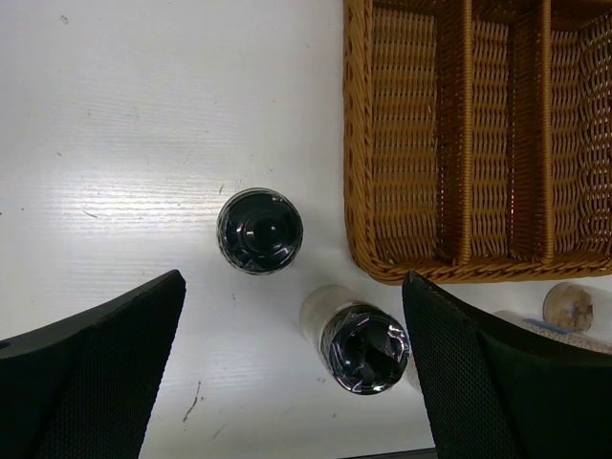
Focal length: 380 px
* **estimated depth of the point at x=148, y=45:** 33.2 cm
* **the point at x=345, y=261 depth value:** 37.4 cm
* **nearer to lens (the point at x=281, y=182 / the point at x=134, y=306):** The point at x=134, y=306
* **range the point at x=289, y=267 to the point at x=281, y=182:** 8.2 cm
